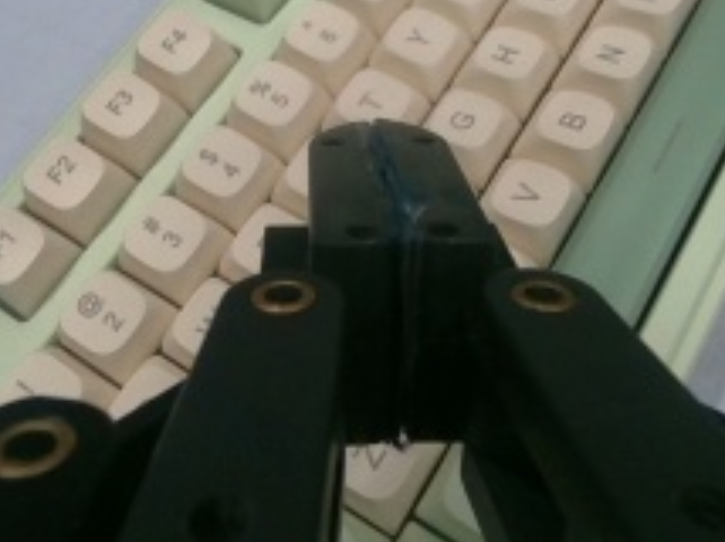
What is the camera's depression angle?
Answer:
64 degrees.
